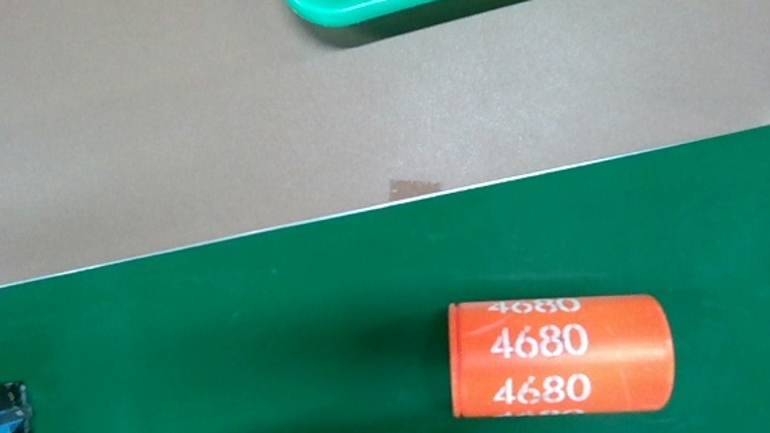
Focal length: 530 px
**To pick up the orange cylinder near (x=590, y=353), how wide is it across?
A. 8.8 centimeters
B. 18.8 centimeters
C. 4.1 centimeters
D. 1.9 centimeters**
C

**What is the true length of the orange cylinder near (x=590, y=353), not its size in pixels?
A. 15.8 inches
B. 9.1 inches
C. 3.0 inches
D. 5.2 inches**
C

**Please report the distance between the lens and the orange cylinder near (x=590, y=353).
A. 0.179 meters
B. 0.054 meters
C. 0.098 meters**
A

